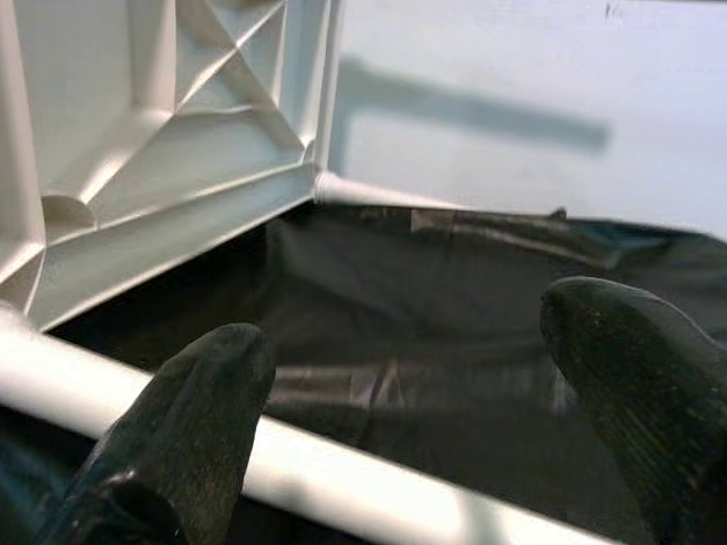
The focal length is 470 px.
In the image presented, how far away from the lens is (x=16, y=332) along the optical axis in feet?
0.686

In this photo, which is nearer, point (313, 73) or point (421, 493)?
point (421, 493)

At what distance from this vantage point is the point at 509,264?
1.618ft

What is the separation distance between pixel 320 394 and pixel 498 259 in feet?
1.048

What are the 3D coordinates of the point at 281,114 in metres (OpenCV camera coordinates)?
(-0.087, -0.169, 0.502)

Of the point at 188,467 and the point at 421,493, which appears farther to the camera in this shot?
the point at 421,493

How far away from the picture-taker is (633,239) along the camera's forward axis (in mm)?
505

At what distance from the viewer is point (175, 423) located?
66 millimetres

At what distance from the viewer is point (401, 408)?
25.0 centimetres

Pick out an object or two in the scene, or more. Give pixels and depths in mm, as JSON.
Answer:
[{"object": "low tube", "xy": [339, 474], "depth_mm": 172}]

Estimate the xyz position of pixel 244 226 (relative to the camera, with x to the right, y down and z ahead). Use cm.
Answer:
(-12.1, -4.6, 48.0)

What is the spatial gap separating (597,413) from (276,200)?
0.507 m

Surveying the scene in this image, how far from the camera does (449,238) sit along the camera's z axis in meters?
0.558

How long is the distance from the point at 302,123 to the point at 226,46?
203 mm

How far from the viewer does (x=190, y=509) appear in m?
0.063

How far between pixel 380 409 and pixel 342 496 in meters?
0.080

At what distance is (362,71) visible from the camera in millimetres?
753

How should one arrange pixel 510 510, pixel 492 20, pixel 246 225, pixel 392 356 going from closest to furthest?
1. pixel 510 510
2. pixel 392 356
3. pixel 246 225
4. pixel 492 20
